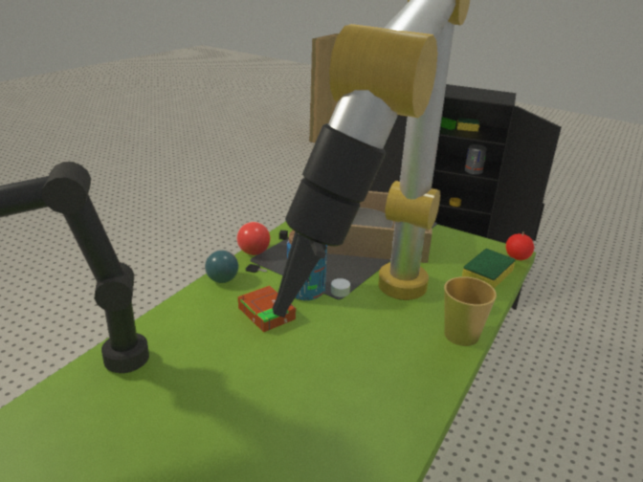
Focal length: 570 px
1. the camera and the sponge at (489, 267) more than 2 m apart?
nope
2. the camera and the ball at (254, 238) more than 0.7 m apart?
yep
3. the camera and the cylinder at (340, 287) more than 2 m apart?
nope
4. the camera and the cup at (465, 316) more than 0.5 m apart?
yep
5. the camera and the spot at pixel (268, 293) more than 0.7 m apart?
yep
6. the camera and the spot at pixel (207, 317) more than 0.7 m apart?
yep
